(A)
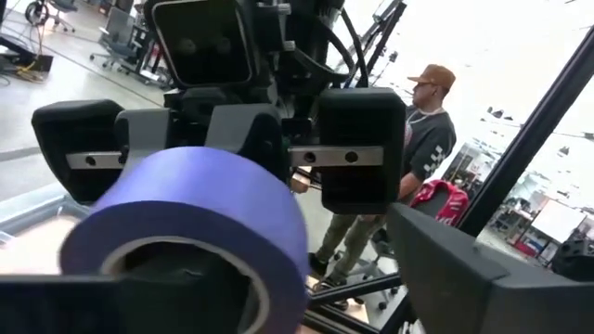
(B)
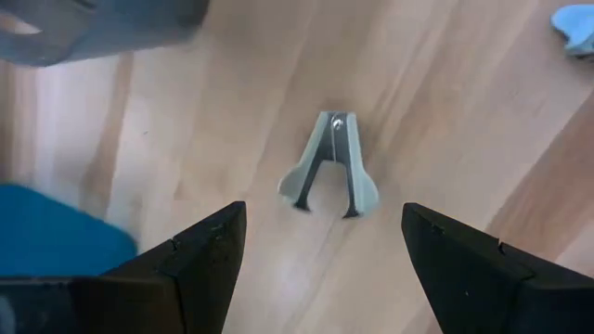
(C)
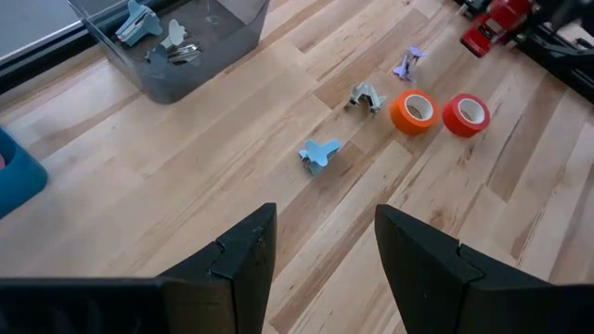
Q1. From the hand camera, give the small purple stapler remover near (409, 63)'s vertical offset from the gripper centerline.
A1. 51 mm up

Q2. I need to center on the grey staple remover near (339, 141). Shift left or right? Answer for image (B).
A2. right

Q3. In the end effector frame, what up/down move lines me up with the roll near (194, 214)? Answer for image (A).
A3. 24 mm up

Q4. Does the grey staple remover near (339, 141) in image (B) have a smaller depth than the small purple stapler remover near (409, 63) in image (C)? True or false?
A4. true

